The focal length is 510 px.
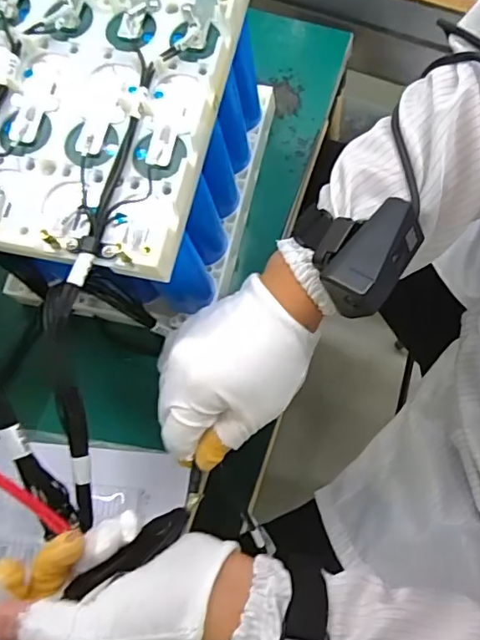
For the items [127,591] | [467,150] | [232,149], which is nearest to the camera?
[127,591]

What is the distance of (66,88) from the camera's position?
1.140 ft

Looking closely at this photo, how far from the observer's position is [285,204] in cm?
49.6

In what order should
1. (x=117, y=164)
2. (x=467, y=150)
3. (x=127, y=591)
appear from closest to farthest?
(x=127, y=591) → (x=467, y=150) → (x=117, y=164)

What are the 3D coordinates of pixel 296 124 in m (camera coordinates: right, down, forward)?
(0.059, -0.184, 0.494)

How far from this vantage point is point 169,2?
35.6 centimetres

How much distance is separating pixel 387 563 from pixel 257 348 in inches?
9.81

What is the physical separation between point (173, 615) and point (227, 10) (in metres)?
0.35

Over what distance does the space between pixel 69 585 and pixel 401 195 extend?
0.975 feet

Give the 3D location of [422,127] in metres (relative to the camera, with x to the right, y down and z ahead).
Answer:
(0.114, -0.117, 0.305)

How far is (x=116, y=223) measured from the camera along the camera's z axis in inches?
12.43

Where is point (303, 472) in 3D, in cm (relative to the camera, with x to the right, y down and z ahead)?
(15.5, 35.3, 114.7)

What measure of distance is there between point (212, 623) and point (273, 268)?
20.3 centimetres

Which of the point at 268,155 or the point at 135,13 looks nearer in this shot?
the point at 135,13

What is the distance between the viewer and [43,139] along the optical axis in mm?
339

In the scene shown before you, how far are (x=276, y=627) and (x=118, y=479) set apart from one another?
0.21m

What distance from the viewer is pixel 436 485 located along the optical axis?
1.373 feet

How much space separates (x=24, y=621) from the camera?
10.07 inches

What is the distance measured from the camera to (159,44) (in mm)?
350

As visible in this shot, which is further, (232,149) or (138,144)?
(232,149)

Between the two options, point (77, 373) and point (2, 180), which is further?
point (77, 373)

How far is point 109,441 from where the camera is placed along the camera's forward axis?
1.403 feet

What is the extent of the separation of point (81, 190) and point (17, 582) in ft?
0.72
